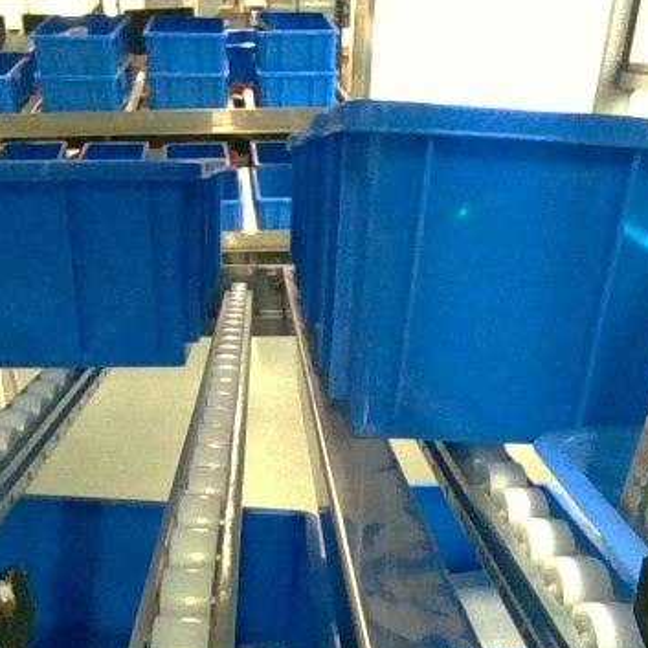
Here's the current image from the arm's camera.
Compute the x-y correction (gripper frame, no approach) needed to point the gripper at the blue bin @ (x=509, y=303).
0.108 m right, then 0.072 m down.
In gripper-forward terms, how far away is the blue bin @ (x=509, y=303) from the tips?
About 0.285 m.
